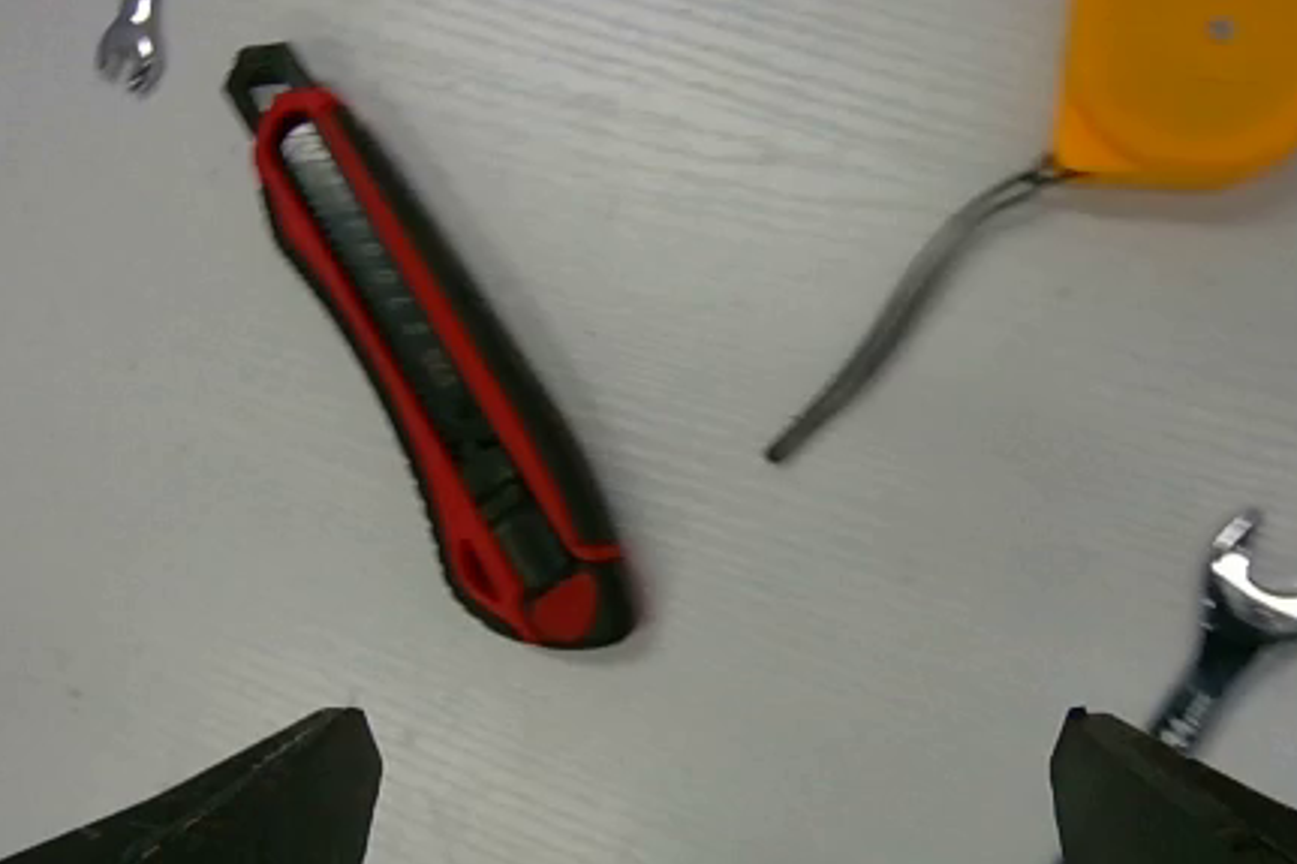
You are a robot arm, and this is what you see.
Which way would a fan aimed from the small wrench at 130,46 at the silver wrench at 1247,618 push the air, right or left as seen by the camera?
right
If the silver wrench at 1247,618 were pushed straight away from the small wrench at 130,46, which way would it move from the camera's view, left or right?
right
